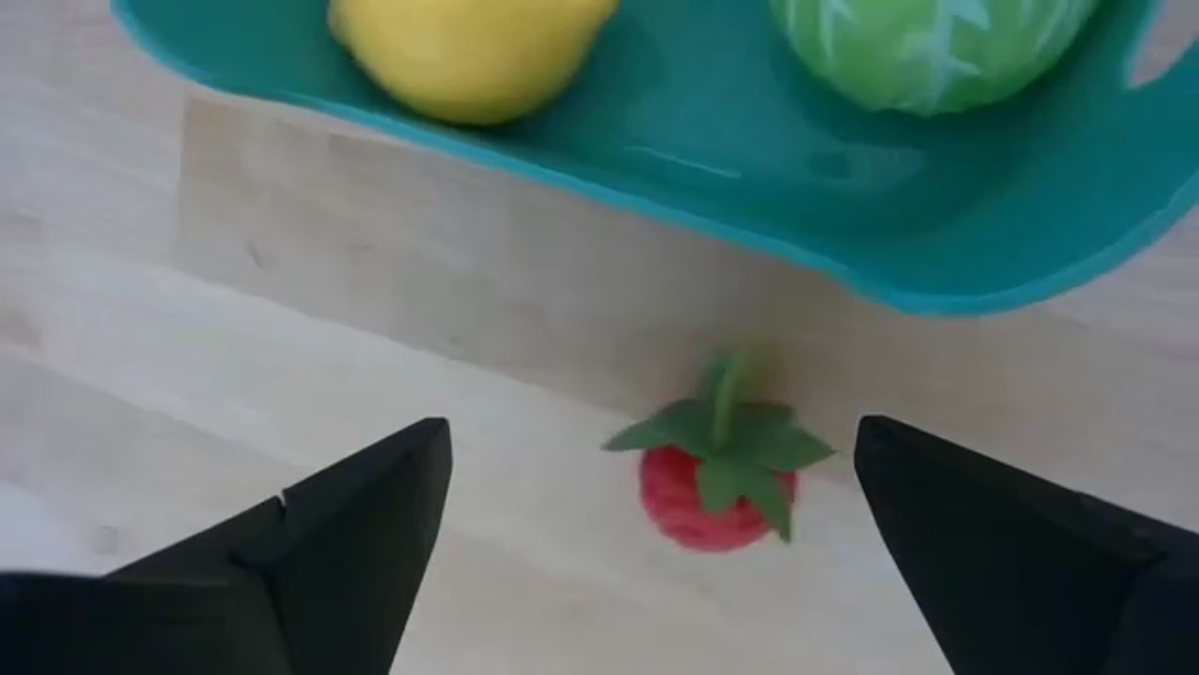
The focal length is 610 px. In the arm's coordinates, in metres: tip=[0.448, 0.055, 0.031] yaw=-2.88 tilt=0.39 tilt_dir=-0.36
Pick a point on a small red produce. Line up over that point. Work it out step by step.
Small red produce: pixel (716, 495)
Spot straight below the gripper: (671, 436)
Gap right in the picture ≈ 0.010 m
Gap up in the picture ≈ -0.008 m
Picture right, in the arm's axes = (cos(yaw), sin(yaw)) = (cos(-2.88), sin(-2.88)) = (-0.966, -0.259)
Picture up, in the arm's axes = (-sin(yaw), cos(yaw)) = (0.259, -0.966)
Move = gap right × picture right + gap up × picture up = 0.010 × (-0.966, -0.259) + (-0.008) × (0.259, -0.966) = (-0.012, 0.005) m
Target = tip + move = (0.448, 0.055) + (-0.012, 0.005) = (0.436, 0.060) m
Distance to move = √((-0.012)² + 0.005²) = 0.013 m
Lined up before the move (within 0.02 m)? 0.013 < 0.02, so yes
